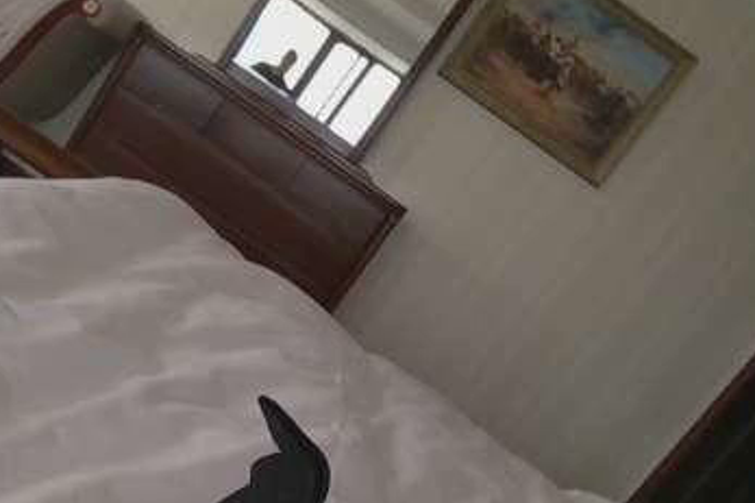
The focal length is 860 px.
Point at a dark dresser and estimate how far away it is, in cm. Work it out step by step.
Location: (170, 123)
Opposite edges: (103, 90), (377, 247)
Size in the image = √((377 - 103)² + (247 - 90)²) = 316 px
Real size ≈ 112.5 cm
Distance from the camera = focal length · real size / size in the image = 860 · 112.5 / 316 = 306.2 cm
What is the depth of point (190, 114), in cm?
304.7
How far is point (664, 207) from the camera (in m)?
3.44
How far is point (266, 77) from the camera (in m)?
3.42
